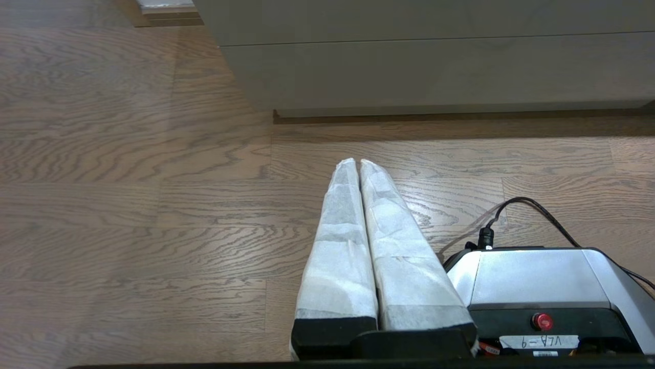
- Which one is deeper in the image, the spot at (172,246) or the spot at (97,69)?
- The spot at (97,69)
- Find the depth of the spot at (396,18).
- 55.8 cm
- The spot at (119,321) or the spot at (86,59): which one is farther away from the camera?
- The spot at (86,59)
- The spot at (97,69) and the spot at (56,296): distance?
- 68.6 cm
